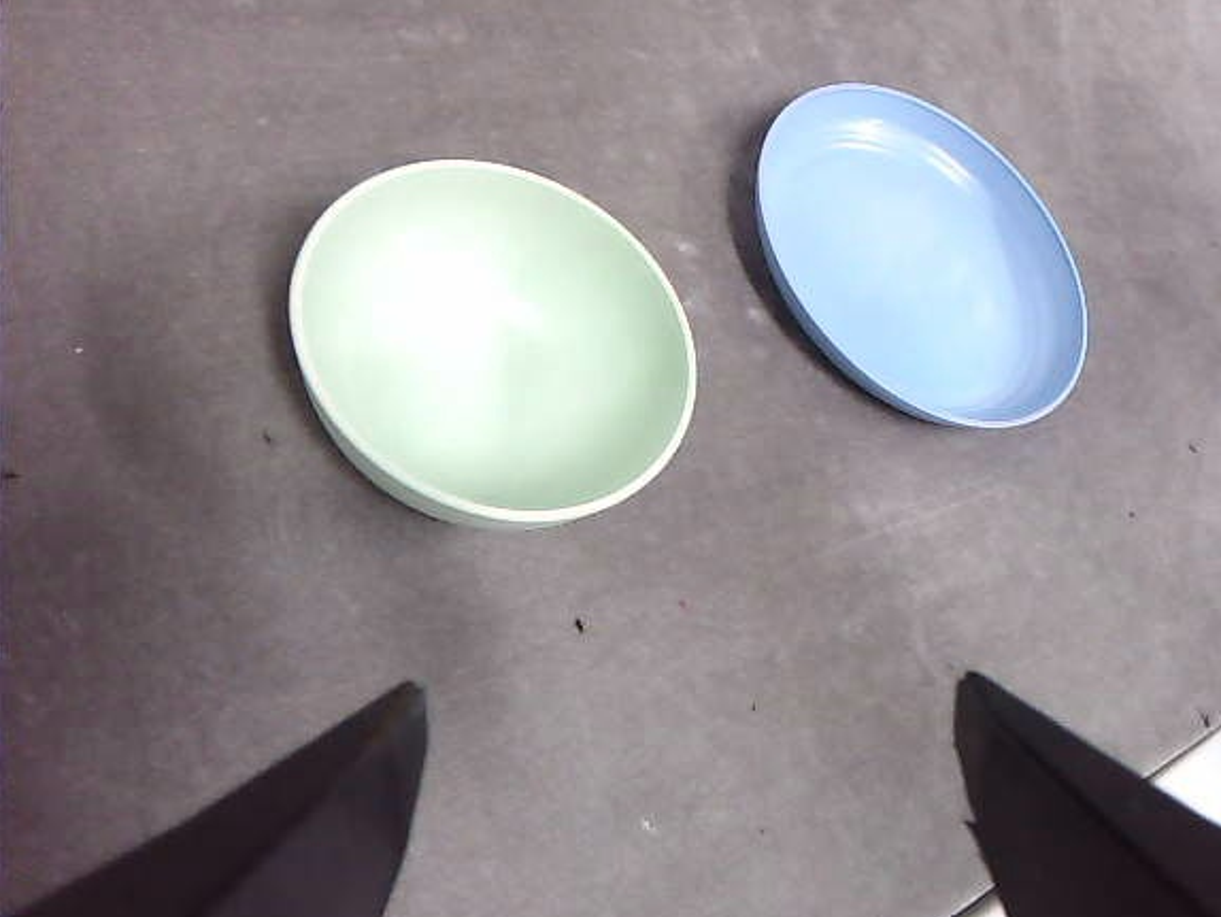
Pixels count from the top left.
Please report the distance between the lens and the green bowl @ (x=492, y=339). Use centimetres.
37.4 centimetres
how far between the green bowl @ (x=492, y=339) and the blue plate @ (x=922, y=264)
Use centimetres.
24.6 centimetres
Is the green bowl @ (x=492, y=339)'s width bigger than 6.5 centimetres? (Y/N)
Y
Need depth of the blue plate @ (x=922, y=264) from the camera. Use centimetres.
50.9 centimetres
